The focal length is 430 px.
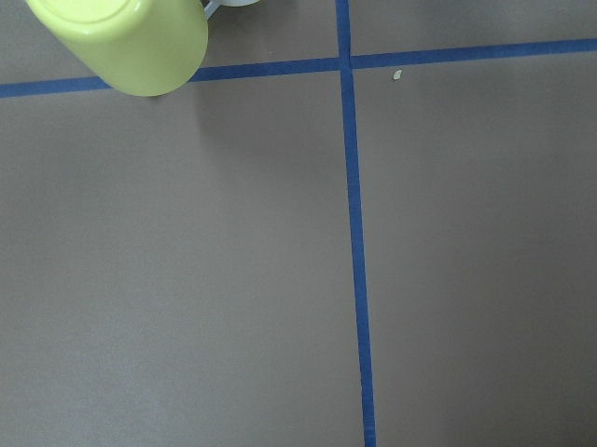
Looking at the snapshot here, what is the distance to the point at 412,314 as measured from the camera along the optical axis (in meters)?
0.360

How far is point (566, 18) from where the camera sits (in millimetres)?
333

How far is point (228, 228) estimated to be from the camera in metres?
0.349

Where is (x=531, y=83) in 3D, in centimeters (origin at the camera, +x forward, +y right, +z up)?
(33.8, 18.2, 11.2)

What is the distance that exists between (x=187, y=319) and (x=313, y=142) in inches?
7.00

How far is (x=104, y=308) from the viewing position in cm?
35.6

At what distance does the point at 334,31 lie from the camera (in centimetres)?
33.2

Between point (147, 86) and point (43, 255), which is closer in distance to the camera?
point (147, 86)

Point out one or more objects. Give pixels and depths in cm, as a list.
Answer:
- lime cup [131,41]: 19.3 cm

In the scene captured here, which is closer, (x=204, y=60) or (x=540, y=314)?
(x=204, y=60)

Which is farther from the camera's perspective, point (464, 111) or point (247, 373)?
point (247, 373)

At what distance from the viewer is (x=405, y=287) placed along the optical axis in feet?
1.171

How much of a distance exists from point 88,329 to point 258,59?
259mm

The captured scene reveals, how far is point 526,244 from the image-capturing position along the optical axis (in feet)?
1.160

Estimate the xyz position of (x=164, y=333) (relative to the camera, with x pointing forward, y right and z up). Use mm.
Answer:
(359, -111, -89)

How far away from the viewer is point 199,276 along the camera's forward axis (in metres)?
0.353

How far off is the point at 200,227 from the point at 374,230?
0.141 metres

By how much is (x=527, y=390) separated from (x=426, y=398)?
8.6 centimetres
